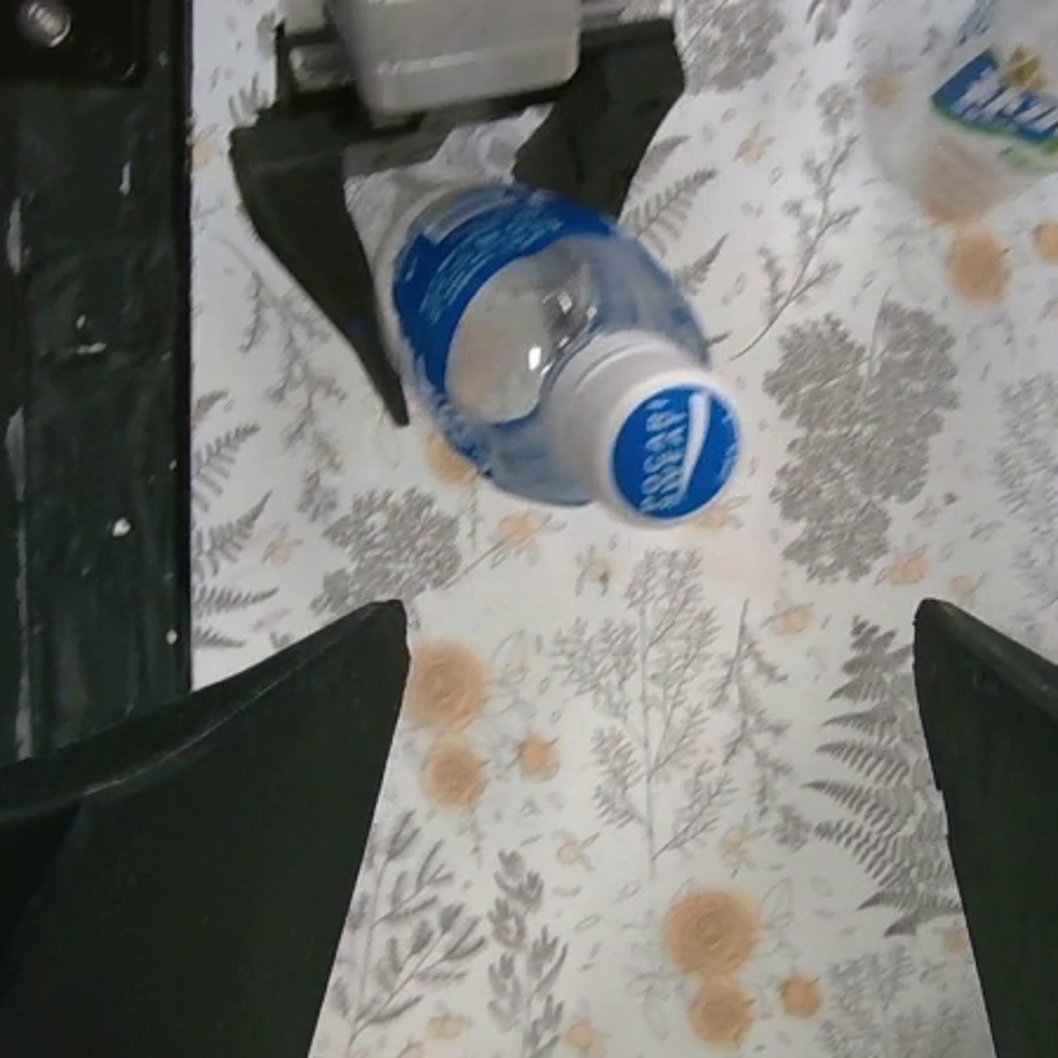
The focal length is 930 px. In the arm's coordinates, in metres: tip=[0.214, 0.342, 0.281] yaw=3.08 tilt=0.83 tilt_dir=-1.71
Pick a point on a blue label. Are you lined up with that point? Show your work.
Blue label: at (678, 440)
Where the gripper would land, going straight down: (617, 520)
Offset right in the picture ≈ 0.004 m
Offset up in the picture ≈ 0.030 m
Picture right, in the arm's axes = (cos(yaw), sin(yaw)) = (cos(3.08), sin(3.08)) = (-0.998, 0.062)
Picture up, in the arm's axes = (-sin(yaw), cos(yaw)) = (-0.062, -0.998)
Move = offset right · picture right + offset up · picture up = 0.004 · (-0.998, 0.062) + 0.030 · (-0.062, -0.998) = (-0.006, -0.030) m
New position = tip + move = (0.214, 0.342) + (-0.006, -0.030) = (0.208, 0.312) m
Distance to move = √((-0.006)² + (-0.030)²) = 0.031 m
Lined up (within 0.02 m)? 0.031 ≥ 0.02, so no
